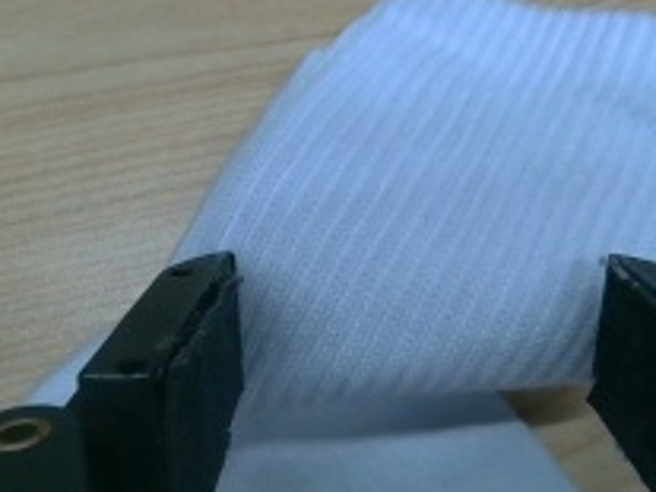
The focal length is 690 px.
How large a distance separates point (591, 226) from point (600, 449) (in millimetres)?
38

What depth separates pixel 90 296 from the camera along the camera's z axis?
0.435 ft

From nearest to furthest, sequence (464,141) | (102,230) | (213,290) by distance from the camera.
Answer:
(213,290), (464,141), (102,230)

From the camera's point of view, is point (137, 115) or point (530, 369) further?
point (137, 115)

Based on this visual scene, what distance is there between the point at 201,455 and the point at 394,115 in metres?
0.07

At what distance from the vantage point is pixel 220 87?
5.86 inches

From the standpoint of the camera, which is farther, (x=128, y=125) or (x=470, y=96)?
(x=128, y=125)

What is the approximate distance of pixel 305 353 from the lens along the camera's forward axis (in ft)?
0.33

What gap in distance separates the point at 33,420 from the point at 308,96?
79mm

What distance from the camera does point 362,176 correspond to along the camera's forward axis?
113mm

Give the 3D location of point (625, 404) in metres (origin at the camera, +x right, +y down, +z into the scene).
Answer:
(0.039, 0.021, 0.088)

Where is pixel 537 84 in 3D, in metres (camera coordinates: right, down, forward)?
(0.038, -0.029, 0.123)

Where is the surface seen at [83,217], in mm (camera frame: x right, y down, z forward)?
(-49, -6, 140)

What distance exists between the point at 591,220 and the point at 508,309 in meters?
0.02

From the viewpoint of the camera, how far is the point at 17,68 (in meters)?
0.16

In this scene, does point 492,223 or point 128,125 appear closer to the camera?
point 492,223

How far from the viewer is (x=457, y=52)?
131mm

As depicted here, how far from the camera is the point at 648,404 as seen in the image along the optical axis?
0.08 meters

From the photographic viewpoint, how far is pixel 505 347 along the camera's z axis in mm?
97

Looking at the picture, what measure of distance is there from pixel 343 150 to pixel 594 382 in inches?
2.15

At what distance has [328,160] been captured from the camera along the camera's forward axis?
0.12 metres

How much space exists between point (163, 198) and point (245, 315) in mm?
46

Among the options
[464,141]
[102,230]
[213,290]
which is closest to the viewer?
[213,290]
